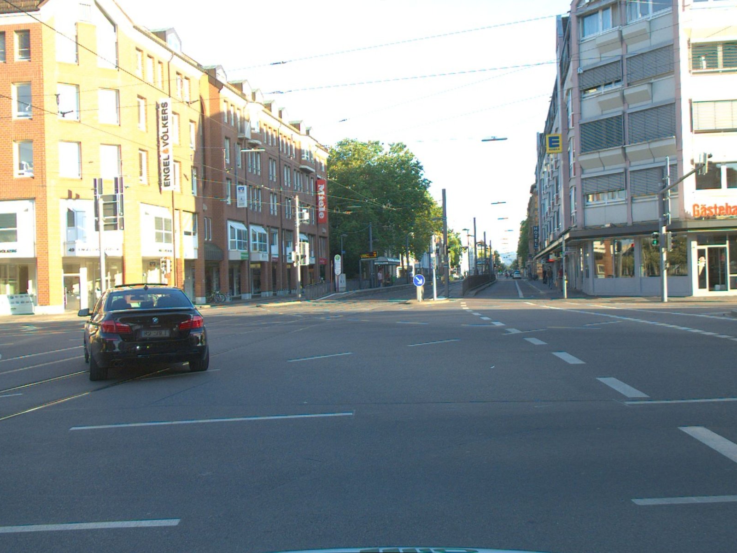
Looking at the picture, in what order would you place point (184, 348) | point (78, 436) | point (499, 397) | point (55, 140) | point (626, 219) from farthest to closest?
point (55, 140) > point (626, 219) > point (184, 348) > point (499, 397) > point (78, 436)

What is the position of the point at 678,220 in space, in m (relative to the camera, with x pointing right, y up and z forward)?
(16.19, 2.78, 38.59)

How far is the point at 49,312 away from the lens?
142 feet

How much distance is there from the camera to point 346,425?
312 inches

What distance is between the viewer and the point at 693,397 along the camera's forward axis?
344 inches

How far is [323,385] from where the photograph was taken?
1085 centimetres

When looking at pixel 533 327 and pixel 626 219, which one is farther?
pixel 626 219

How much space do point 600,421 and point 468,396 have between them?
2156 mm

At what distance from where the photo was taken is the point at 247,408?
9.20 meters

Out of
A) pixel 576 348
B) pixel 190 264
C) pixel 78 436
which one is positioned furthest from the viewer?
pixel 190 264

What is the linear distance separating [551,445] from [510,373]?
4.41 m

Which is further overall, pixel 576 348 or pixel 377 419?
pixel 576 348

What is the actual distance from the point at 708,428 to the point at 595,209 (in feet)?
123

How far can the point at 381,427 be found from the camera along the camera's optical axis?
303 inches

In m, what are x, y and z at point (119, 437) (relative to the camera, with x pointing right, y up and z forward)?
(-2.60, -1.61, 7.84)

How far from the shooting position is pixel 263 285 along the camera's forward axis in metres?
71.0

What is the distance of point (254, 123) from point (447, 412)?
62.0m

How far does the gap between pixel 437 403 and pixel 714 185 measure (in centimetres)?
4069

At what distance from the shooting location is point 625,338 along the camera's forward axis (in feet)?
49.8

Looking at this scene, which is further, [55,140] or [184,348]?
[55,140]

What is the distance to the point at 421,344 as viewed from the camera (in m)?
16.3

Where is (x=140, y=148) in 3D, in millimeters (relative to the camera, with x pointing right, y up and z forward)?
(-14535, 7765, 47626)

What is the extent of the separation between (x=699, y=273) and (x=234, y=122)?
40667 millimetres
